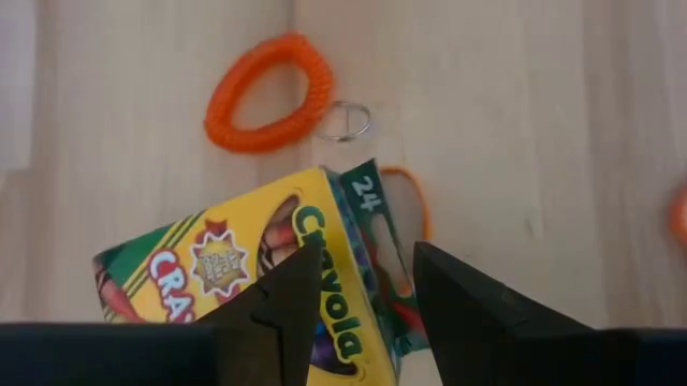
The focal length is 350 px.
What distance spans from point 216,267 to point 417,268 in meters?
0.066

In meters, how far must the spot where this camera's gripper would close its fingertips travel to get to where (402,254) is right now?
0.027

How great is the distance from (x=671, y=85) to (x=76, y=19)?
0.264 meters

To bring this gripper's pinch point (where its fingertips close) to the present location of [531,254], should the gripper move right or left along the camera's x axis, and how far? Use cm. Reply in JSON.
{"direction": "right", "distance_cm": 6.1}

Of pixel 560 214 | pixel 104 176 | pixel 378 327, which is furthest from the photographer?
pixel 104 176

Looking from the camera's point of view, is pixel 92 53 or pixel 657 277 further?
pixel 92 53

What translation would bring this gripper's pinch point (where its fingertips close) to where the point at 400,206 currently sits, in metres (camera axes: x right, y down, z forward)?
(0.014, -0.014, 0.030)

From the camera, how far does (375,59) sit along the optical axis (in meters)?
0.146

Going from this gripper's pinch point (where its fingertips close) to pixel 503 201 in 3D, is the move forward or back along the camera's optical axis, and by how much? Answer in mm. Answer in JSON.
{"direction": "forward", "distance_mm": 23}

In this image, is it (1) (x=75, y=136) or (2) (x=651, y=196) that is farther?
(1) (x=75, y=136)

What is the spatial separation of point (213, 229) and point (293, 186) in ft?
0.105

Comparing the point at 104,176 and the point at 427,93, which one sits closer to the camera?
the point at 427,93

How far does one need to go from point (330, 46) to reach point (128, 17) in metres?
0.104

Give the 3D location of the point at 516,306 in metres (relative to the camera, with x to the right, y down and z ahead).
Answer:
(0.033, 0.021, 0.064)

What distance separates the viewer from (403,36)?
14.4cm

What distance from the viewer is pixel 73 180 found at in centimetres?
16.7

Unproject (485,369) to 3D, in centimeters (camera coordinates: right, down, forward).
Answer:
(2.7, 3.2, 6.3)

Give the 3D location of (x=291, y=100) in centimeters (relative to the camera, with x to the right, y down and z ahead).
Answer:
(-2.1, -4.1, 15.1)

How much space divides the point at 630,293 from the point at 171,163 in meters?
0.191

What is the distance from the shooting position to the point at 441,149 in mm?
138

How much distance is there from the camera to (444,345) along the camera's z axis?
3.18 inches

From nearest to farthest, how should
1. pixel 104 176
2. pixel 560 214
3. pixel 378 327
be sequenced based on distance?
pixel 378 327
pixel 560 214
pixel 104 176

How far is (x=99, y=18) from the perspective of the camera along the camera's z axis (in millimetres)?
172

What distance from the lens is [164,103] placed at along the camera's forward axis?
0.161m

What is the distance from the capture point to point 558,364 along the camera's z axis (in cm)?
4.5

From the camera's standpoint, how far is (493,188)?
13.3 centimetres

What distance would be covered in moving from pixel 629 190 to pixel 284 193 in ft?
0.406
